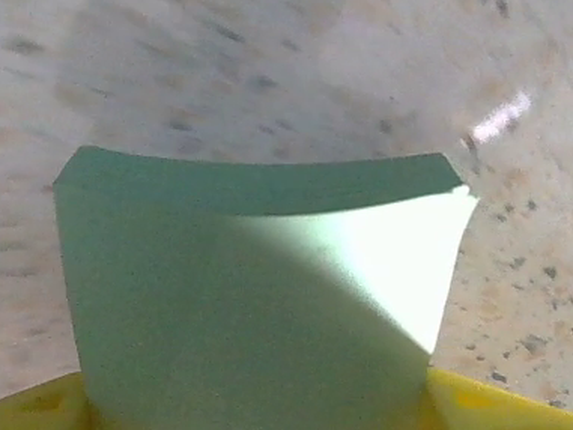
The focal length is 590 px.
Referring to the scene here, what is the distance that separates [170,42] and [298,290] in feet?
0.14

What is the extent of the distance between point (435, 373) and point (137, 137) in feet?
0.19

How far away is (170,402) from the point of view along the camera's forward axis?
0.08 metres

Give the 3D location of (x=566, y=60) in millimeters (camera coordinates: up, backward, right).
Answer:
(24, -93, 43)

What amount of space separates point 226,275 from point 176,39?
4.0cm

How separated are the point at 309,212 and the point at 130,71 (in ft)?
0.14

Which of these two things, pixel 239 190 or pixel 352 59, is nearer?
pixel 239 190

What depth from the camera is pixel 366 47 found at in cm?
9.1

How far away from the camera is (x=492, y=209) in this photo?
0.333 feet

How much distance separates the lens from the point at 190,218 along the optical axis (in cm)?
6.6

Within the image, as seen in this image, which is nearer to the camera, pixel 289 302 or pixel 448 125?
pixel 289 302

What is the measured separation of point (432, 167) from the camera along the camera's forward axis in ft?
0.25

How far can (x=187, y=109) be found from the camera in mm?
93

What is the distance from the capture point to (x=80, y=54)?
3.48 inches

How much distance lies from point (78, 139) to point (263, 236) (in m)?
0.04

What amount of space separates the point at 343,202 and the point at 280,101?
1.18 inches

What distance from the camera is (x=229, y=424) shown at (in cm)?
7.8

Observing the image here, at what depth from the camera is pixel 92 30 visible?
8.7 centimetres

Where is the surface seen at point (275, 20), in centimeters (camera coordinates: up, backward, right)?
(3.0, -8.8, -0.2)

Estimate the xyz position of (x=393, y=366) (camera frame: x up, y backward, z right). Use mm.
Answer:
(-20, -80, 14)

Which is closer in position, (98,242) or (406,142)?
(98,242)
